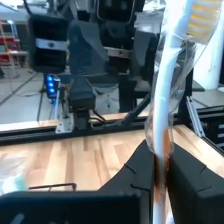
What depth would a depth sensor at the camera report for the wrapped toothbrush seen at (165, 93)?
A: 8.3 cm
B: 5.3 cm
C: 3.4 cm

A

What's the distance from my viewpoint to the surface at (96, 181)?
A: 46.9 cm
B: 22.3 cm

A

How far is the surface at (99, 141) to the surface at (164, 122)?
A: 57.2 cm
B: 15.8 cm
C: 30.0 cm

A

Hey, which is nearer the camera, the surface at (124, 185) or the surface at (92, 135)?
A: the surface at (92, 135)
B: the surface at (124, 185)

B

